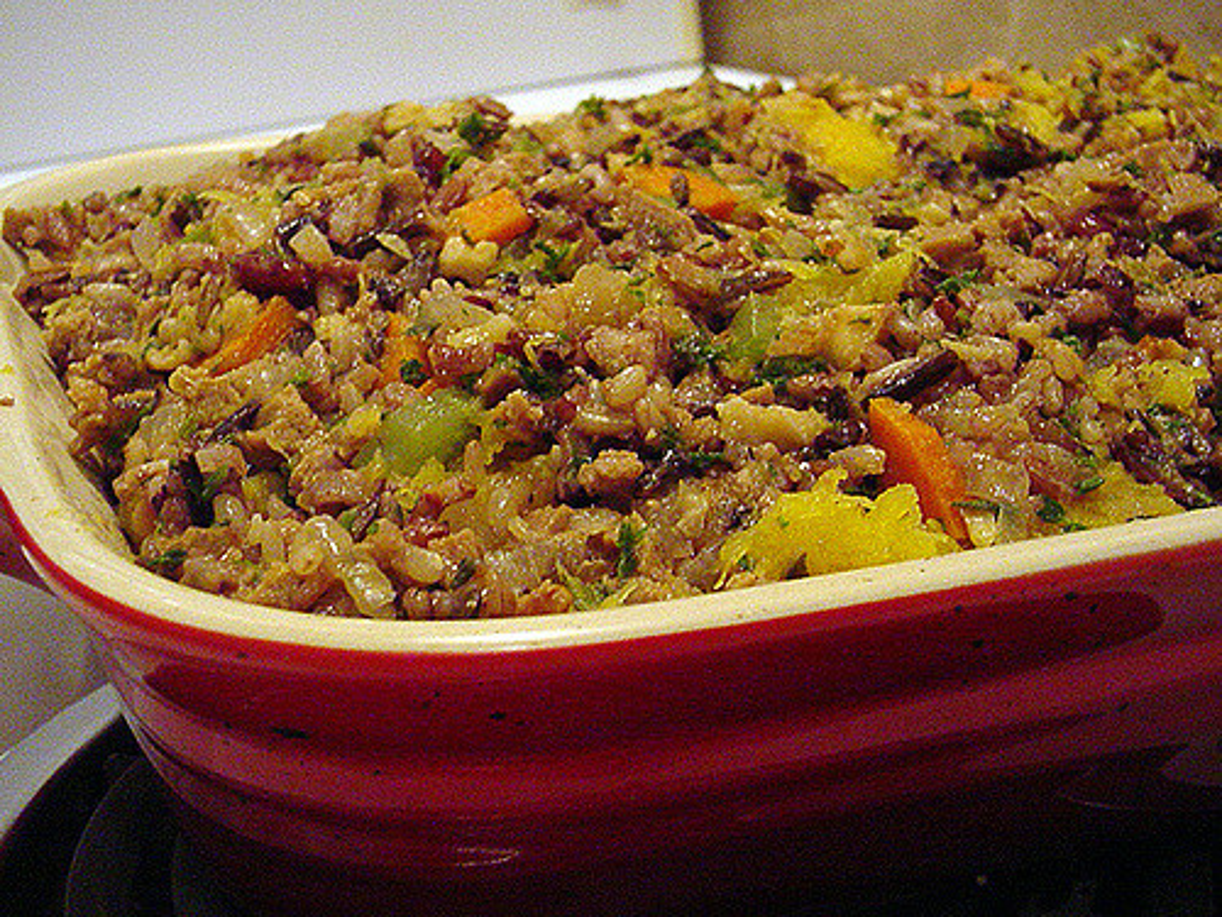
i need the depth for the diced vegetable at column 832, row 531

Approximately 28.7 cm.

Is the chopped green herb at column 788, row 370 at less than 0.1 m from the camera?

no

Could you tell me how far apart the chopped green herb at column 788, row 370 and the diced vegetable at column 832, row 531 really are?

roughly 4.9 cm

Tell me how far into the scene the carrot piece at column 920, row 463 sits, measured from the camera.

30.6 cm, roughly.

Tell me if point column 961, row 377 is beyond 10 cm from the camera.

yes

